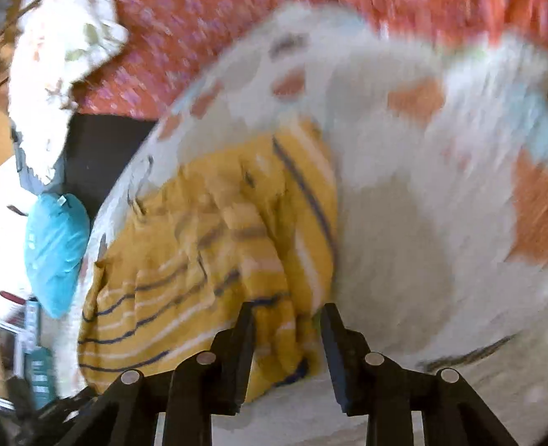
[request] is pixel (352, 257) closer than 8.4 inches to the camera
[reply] yes
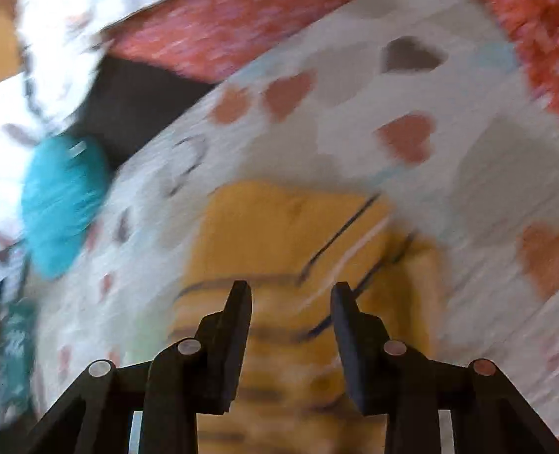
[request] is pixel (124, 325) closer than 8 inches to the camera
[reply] no
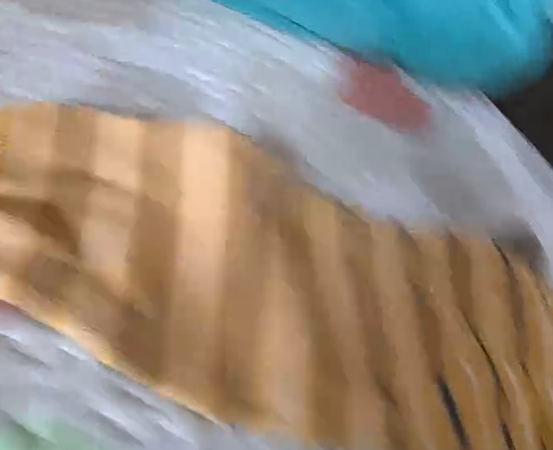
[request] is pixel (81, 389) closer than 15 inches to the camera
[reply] yes
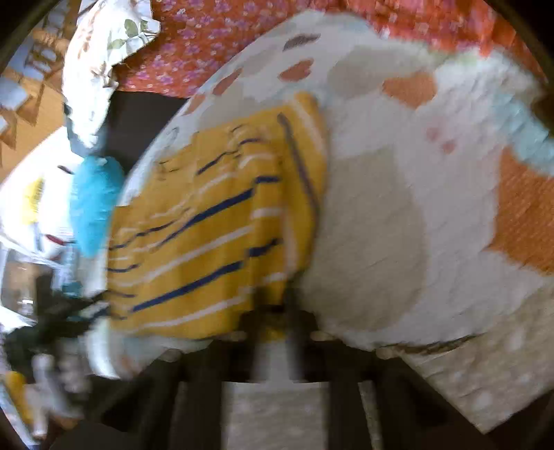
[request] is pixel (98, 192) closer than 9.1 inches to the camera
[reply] no
